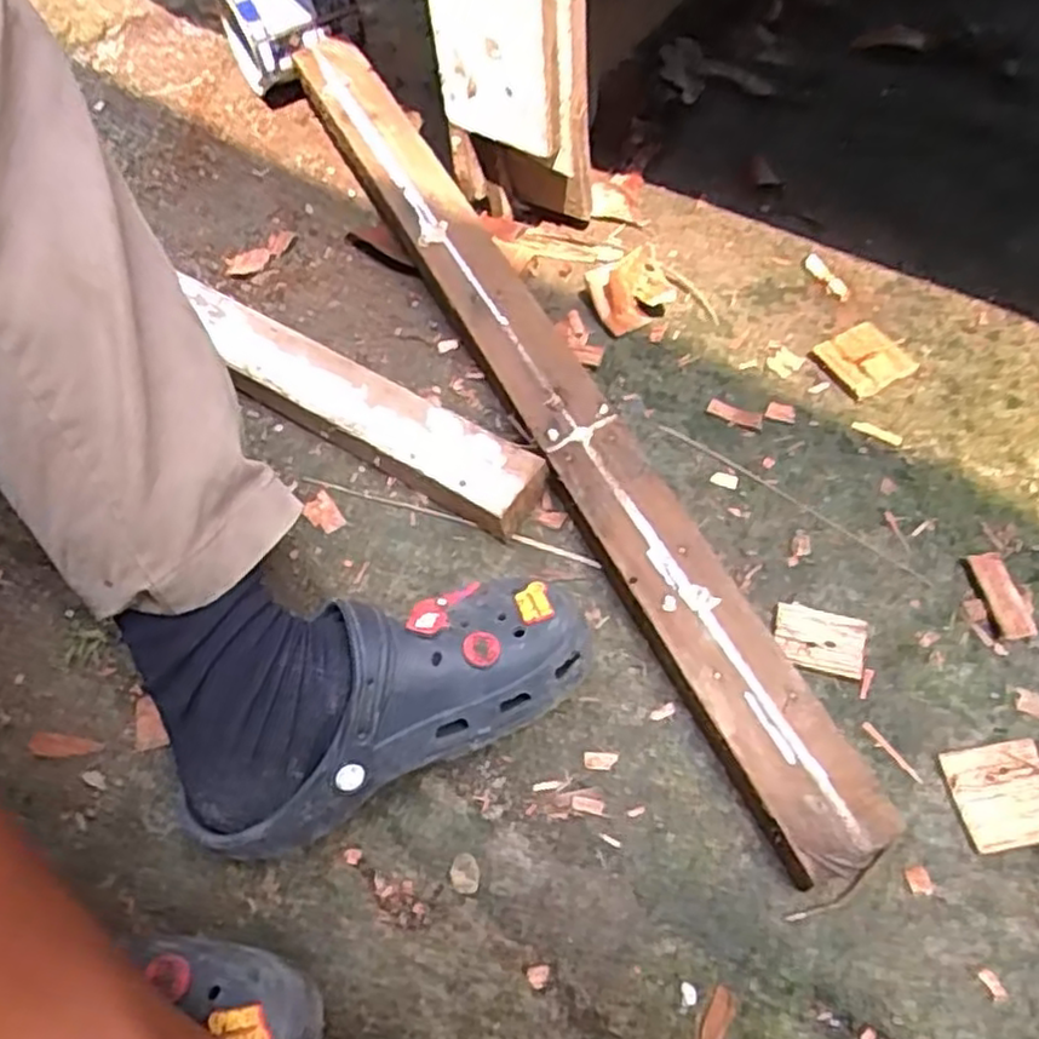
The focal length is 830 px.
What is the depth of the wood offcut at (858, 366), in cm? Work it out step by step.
Opposite edges: (811, 350), (918, 367)
True size ~ 8.8 cm
Size in the image = sqrt((918 - 811)**2 + (367 - 350)**2) = 108 px
Distance from the camera = focal length * true size / size in the image = 830 * 8.8 / 108 = 67.6 cm
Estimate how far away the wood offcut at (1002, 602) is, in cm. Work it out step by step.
Opposite edges: (984, 553), (1024, 639)
True size ~ 6.5 cm
Size in the image = sqrt((1024 - 984)**2 + (639 - 553)**2) = 95 px
Distance from the camera = focal length * true size / size in the image = 830 * 6.5 / 95 = 56.8 cm
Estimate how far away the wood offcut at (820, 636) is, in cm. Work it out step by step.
Opposite edges: (773, 629), (864, 652)
True size ~ 6.3 cm
Size in the image = sqrt((864 - 773)**2 + (652 - 629)**2) = 94 px
Distance from the camera = focal length * true size / size in the image = 830 * 6.3 / 94 = 55.6 cm
